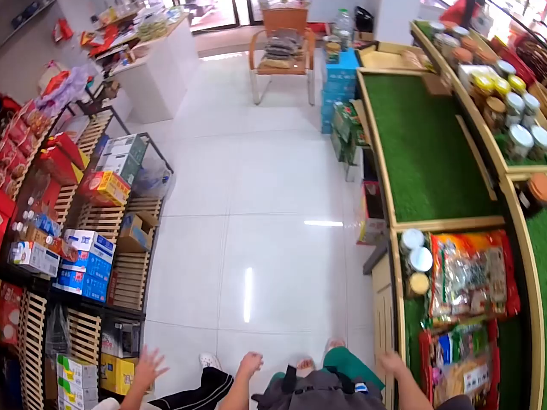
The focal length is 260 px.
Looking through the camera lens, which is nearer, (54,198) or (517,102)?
(517,102)

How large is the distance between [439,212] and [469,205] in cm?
25.3

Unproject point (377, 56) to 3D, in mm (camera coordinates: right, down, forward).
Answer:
(791, -1197, 1731)

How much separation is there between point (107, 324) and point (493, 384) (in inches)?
81.01

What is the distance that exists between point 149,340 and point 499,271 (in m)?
2.047

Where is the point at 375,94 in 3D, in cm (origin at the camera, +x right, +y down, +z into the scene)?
(58.5, -66.0, 136.9)

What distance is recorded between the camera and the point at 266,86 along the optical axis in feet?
8.474

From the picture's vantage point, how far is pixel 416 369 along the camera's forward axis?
757 mm

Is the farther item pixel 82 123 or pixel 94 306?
pixel 82 123

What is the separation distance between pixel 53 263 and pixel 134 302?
77.2cm

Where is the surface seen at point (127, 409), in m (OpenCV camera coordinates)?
(-0.423, 0.551, 0.475)

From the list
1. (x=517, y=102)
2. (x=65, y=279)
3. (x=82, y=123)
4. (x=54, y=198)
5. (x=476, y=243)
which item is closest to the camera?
(x=517, y=102)

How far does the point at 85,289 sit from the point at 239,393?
100.0 cm

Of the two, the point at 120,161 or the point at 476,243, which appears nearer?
the point at 476,243

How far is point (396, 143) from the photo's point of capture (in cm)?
120.9

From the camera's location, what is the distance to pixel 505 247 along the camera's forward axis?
795 millimetres

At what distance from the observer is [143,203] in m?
2.017

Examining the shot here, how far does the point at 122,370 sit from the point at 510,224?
1.963m

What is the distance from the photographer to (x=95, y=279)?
1.097 metres

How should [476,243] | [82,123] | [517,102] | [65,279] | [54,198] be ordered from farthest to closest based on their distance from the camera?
[82,123]
[54,198]
[65,279]
[476,243]
[517,102]

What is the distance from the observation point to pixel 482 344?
0.627m

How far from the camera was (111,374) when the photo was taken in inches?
43.28

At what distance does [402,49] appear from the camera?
188.6 cm
